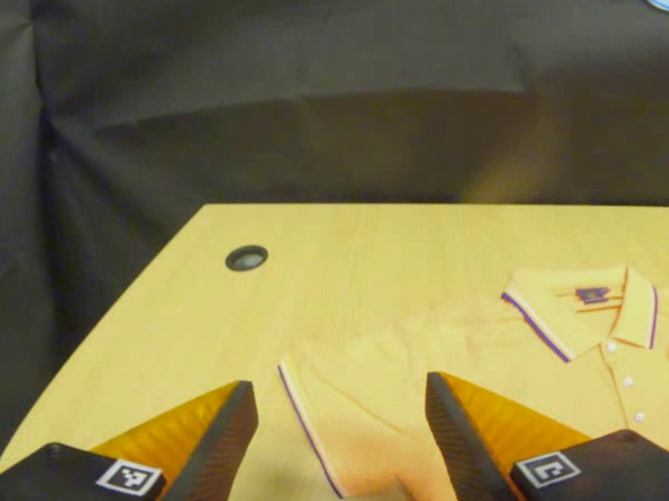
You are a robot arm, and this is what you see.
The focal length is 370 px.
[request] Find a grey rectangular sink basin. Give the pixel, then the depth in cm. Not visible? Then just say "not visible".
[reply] not visible
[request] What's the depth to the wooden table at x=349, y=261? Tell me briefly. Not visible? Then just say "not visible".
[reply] Seen from the camera, the wooden table at x=349, y=261 lies at a depth of 42.9 centimetres.
